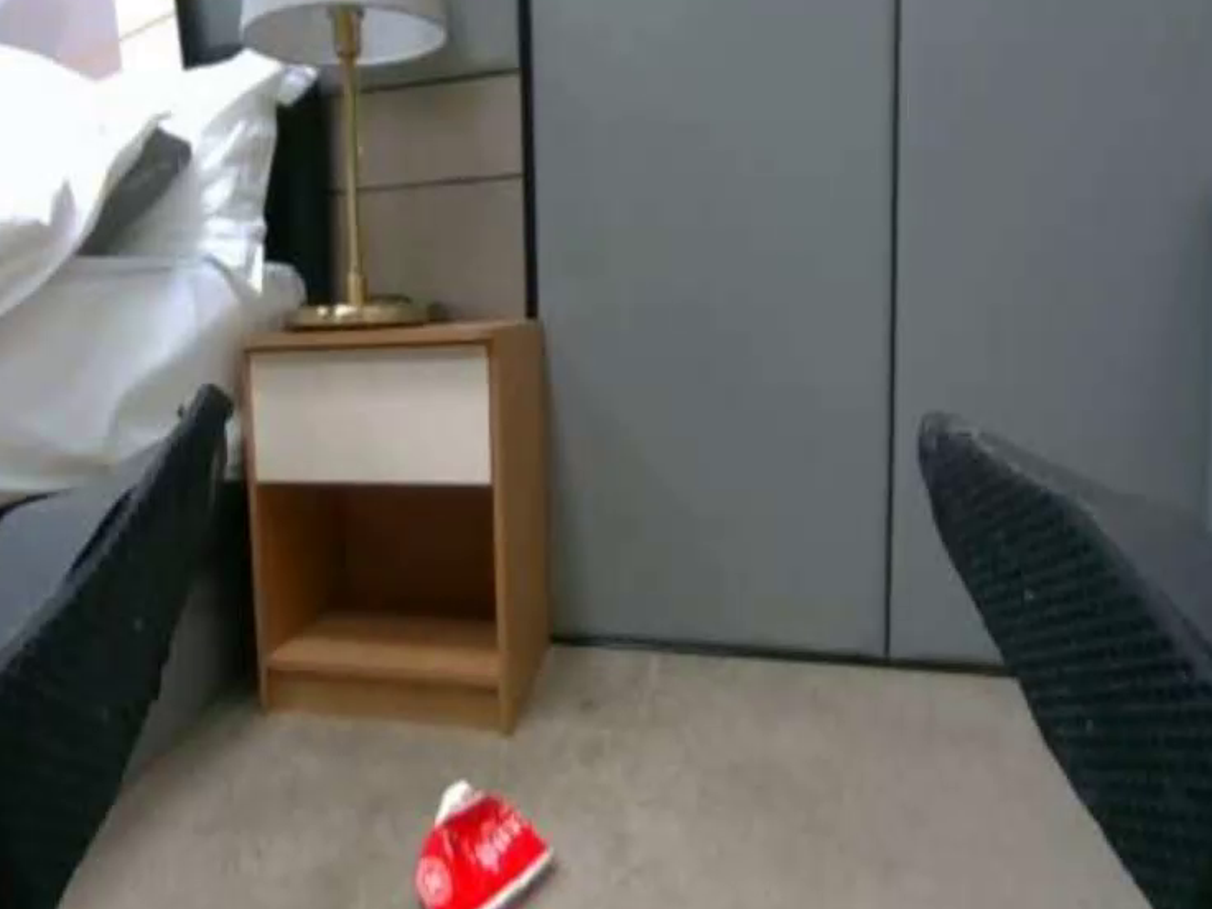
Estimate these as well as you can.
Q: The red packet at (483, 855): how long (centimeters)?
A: 13
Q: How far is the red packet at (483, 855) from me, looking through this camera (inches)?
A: 31
